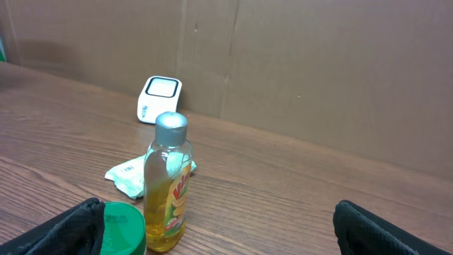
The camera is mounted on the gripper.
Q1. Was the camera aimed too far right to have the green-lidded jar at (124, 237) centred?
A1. yes

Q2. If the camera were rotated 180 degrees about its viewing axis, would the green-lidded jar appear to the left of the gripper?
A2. no

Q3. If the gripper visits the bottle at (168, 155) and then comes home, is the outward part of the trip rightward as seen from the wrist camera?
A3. no

